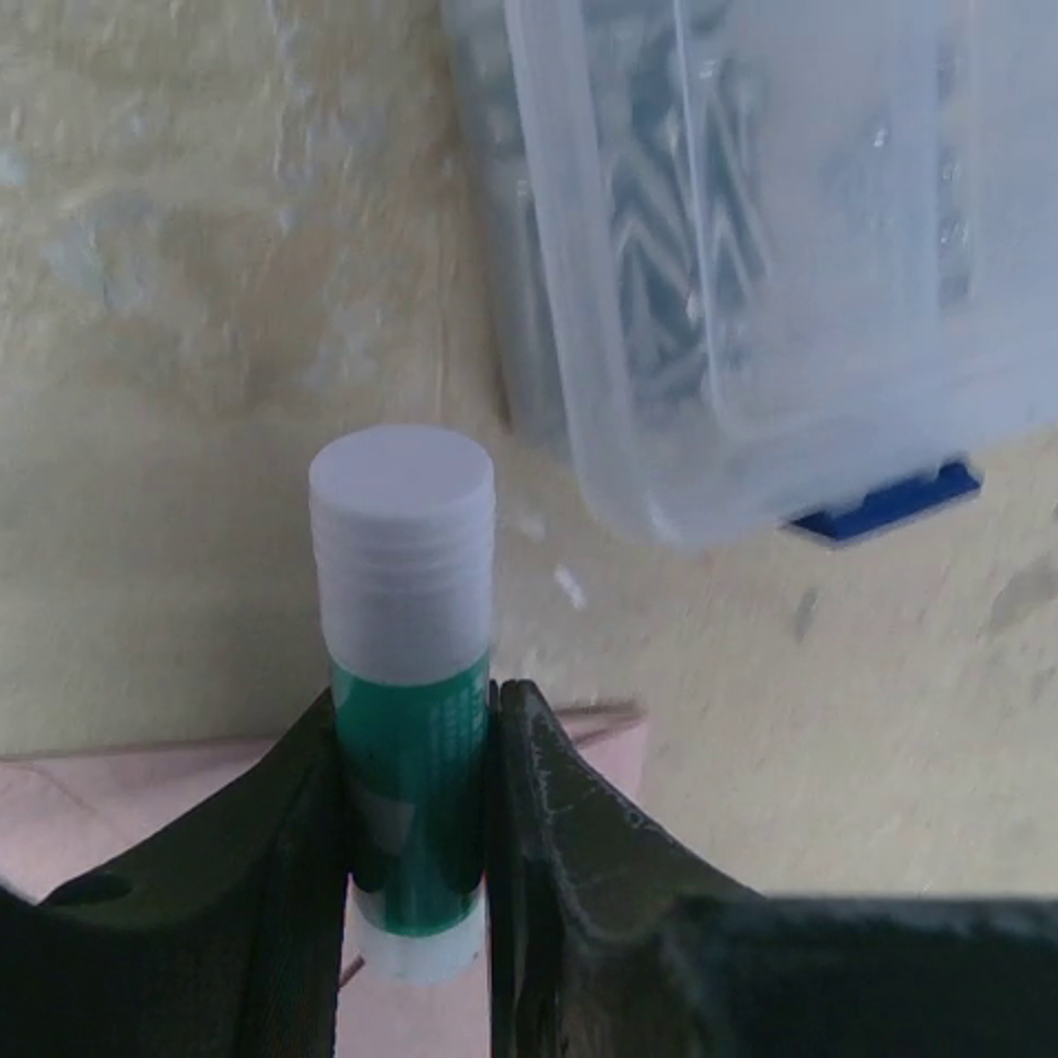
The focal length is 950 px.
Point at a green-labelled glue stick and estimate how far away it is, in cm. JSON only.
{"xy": [400, 474], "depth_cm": 9.8}
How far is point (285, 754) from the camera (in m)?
0.112
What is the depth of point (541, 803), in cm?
9.9
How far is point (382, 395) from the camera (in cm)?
14.2
